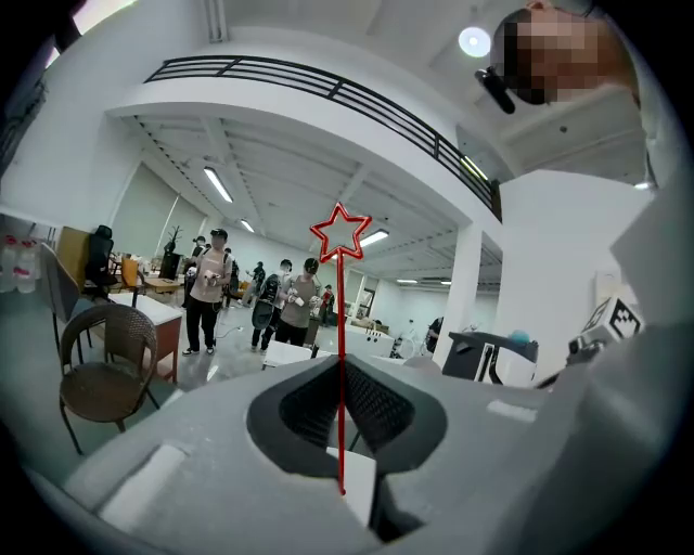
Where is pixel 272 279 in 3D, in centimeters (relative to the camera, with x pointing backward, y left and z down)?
(-243.4, 110.4, 7.9)

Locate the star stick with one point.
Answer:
(342, 324)

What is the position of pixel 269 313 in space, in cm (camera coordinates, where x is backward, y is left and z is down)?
(-243.4, 117.7, 63.5)

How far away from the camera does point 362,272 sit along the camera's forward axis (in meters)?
5.297

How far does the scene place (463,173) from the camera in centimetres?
198.7

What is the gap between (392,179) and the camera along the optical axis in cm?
155.4

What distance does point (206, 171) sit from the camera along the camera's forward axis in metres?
1.891

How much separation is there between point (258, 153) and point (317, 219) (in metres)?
2.036

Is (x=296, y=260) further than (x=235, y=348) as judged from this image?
Yes

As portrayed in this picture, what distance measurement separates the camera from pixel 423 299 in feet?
17.124

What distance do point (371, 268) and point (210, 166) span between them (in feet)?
15.659

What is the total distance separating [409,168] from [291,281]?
1.903m

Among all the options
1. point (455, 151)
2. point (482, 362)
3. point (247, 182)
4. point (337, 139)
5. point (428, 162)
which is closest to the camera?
point (482, 362)

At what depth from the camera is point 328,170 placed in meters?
2.056

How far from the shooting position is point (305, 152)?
1.776m

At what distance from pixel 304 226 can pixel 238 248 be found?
8.153 ft

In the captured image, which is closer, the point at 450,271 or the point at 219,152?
the point at 219,152

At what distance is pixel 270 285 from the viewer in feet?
7.932
